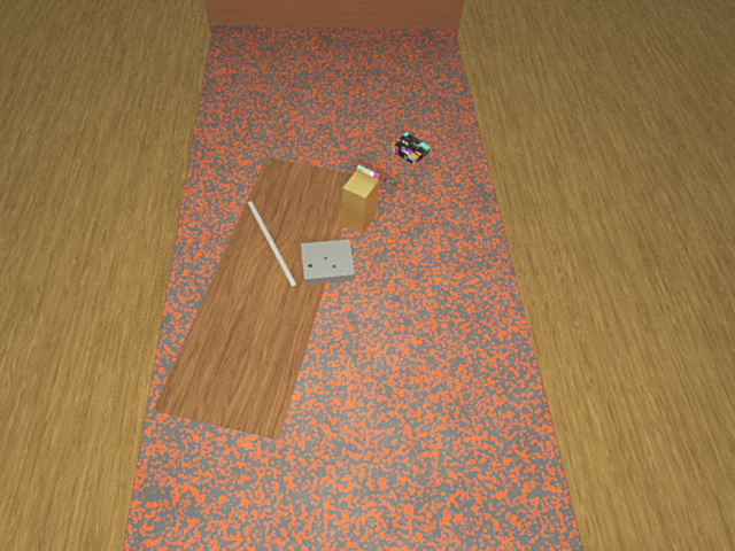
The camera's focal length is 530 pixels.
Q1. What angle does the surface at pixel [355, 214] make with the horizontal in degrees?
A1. 90

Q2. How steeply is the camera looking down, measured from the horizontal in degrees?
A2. 57

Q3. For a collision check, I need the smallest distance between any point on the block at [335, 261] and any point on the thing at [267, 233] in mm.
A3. 17

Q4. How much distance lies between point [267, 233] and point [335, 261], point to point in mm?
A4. 176

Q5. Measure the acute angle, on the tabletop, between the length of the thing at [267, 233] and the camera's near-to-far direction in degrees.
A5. 33

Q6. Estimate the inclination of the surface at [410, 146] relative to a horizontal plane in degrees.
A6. 0

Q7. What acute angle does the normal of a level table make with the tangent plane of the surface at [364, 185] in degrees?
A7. 89

